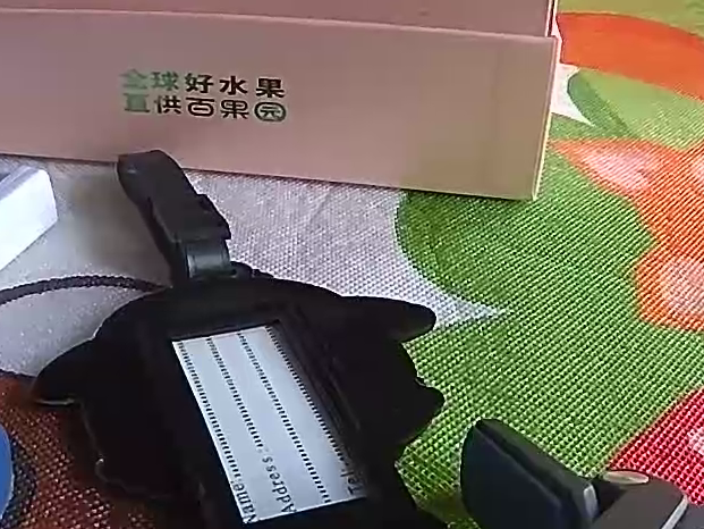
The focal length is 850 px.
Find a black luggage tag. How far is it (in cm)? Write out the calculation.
Location: (248, 399)
Endpoints: (88, 432), (402, 348)
Apparent span = √((402 - 88)² + (432 - 348)²) = 325 px
Actual span ≈ 6.9 cm
Distance = focal length × actual span / apparent span = 850 × 6.9 / 325 = 18.0 cm
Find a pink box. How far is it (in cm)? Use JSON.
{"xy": [91, 19], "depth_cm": 23.6}
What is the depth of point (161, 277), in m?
0.22
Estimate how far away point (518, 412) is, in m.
0.17
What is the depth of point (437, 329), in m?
0.20
